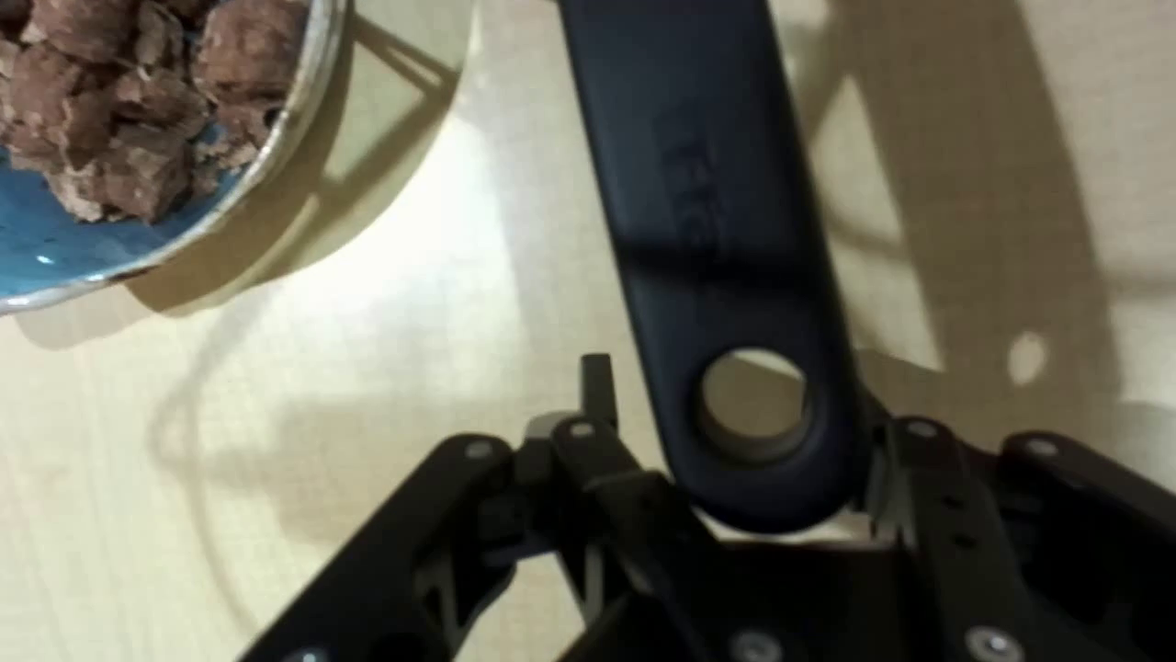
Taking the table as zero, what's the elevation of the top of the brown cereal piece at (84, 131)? 38 millimeters.
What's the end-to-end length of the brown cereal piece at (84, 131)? 22 millimeters.
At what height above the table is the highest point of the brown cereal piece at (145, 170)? 30 millimeters.
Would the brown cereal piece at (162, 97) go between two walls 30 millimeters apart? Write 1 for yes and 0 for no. 1
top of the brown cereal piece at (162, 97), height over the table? 28 millimeters.
